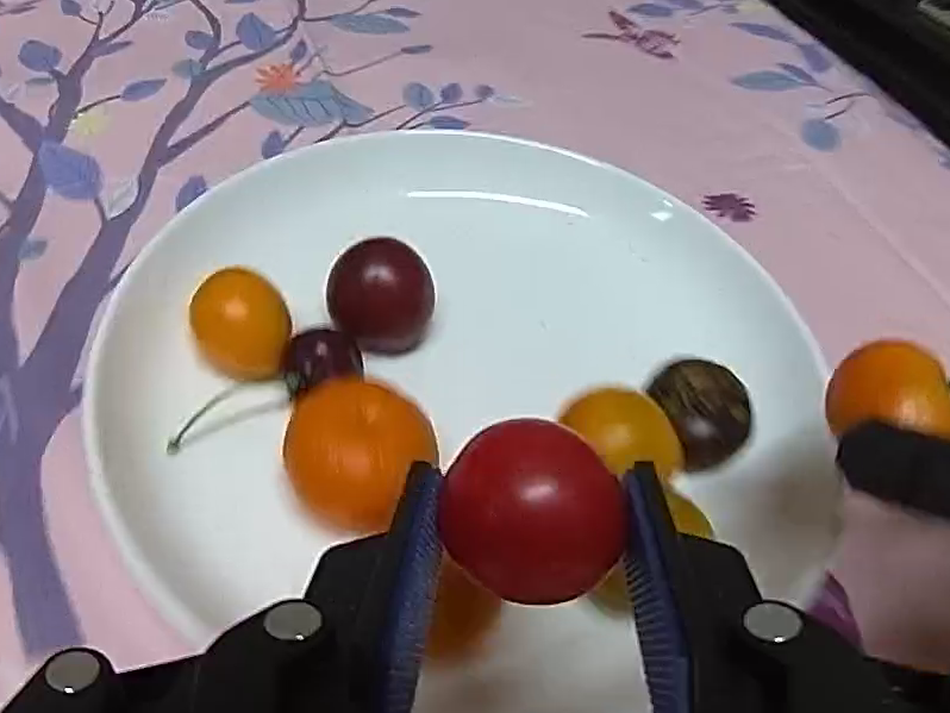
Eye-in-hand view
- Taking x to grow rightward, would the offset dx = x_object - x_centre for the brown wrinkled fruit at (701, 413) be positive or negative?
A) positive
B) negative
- A
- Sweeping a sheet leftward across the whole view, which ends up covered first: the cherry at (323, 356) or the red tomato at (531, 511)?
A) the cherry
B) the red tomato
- B
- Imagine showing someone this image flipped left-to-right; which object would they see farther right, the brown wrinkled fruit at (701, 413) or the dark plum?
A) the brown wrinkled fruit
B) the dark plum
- B
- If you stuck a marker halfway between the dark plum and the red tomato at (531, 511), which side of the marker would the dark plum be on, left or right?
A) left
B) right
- A
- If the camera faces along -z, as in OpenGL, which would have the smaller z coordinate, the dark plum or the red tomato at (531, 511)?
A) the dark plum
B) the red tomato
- A
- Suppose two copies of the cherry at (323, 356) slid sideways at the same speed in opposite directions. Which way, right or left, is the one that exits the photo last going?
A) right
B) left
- A
